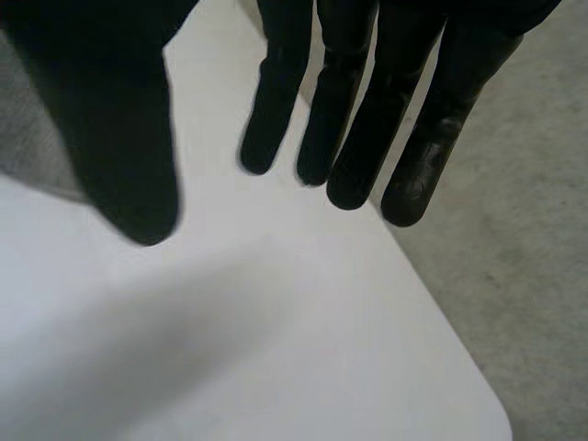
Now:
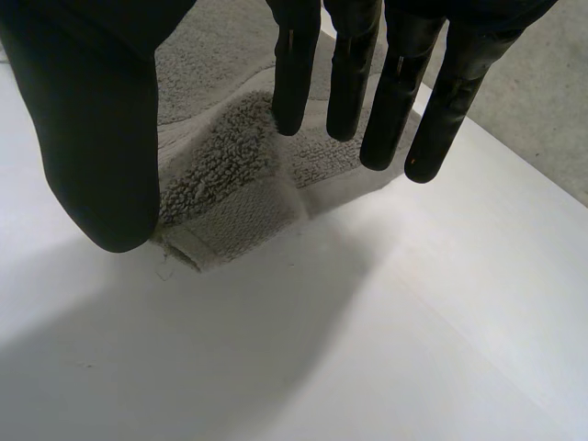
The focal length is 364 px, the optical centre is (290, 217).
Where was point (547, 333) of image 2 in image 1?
out of view
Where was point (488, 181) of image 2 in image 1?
[359, 331]
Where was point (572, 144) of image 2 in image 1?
[468, 294]
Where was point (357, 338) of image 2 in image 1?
out of view
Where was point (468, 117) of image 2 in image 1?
[395, 240]
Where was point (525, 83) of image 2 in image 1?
[445, 231]
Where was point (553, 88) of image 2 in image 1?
[464, 244]
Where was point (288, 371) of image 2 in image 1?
out of view
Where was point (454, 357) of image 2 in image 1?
out of view
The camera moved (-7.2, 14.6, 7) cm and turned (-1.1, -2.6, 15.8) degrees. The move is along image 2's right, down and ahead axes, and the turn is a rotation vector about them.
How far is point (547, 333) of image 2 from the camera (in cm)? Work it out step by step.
Same point in image 1: out of view, so can't triangulate
Depth by eye ≈ 22.3 cm
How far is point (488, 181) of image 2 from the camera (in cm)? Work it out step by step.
Same point in image 1: (359, 331)
Lens distortion: small
Without the rotation = (359, 331) rotated by (1.1, 2.6, -15.8) degrees = (403, 299)
Parallax in y = 299 - 181 = 118 px
Pixels from centre = 299 - 217 = 82 px
Depth = (focal length * move down - pixels from centre * move ahead) / parallax = (364 * 14.6 - 82 * 7) / 118 = (5314.4 - 574) / 118 = 4740.4 / 118 = 40.2 cm
